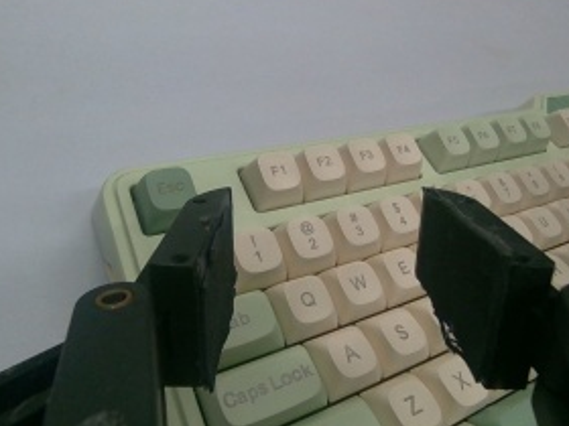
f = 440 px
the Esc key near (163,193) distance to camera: 13.4 cm
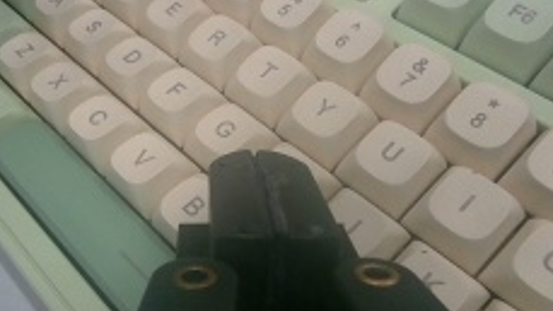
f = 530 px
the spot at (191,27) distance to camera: 14.7 cm
